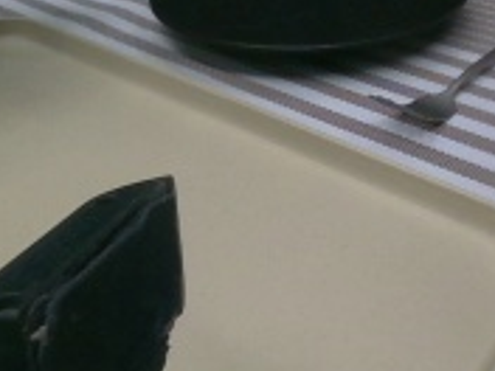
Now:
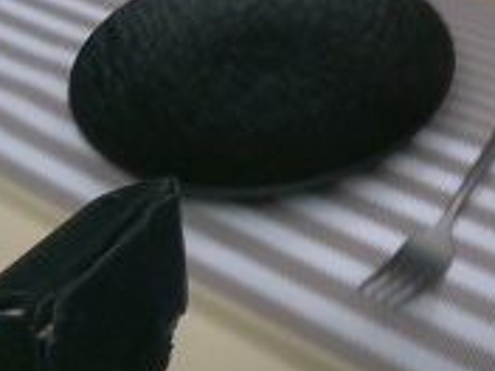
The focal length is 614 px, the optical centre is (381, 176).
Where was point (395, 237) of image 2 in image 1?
[404, 100]
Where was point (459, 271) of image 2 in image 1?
[459, 121]
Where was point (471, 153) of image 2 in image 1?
[476, 57]
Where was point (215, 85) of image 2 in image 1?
[267, 8]
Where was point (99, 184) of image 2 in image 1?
[164, 60]
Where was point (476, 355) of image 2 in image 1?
[467, 167]
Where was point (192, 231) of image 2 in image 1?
[235, 88]
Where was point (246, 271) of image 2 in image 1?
[276, 111]
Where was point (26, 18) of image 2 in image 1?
out of view
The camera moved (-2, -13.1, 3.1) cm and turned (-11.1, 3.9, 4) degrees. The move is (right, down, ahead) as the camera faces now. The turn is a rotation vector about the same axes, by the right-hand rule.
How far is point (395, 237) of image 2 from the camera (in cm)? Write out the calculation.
Match in image 1: (404, 100)
Lens distortion: small
With the camera's turn undone = (404, 100) rotated by (11.1, -3.9, -4) degrees = (352, -25)
Disparity in y = -25 − 237 = -262 px
Pixels from centre = -25 − 176 = -201 px
Depth = (focal length × move down − pixels from centre × move ahead) ÷ disparity = (614 × (-13.1) − (-201) × 3.1) ÷ (-262) = (-8043.4 − (-623.1)) ÷ (-262) = -7420.3 ÷ (-262) = 28.3 cm
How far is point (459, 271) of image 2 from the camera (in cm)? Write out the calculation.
Match in image 1: (459, 121)
Lens distortion: small
With the camera's turn undone = (459, 121) rotated by (11.1, -3.9, -4) degrees = (410, -6)
Disparity in y = -6 − 271 = -277 px
Pixels from centre = -6 − 176 = -182 px
Depth = (focal length × move down − pixels from centre × move ahead) ÷ disparity = (614 × (-13.1) − (-182) × 3.1) ÷ (-277) = (-8043.4 − (-564.2)) ÷ (-277) = -7479.2 ÷ (-277) = 27.0 cm
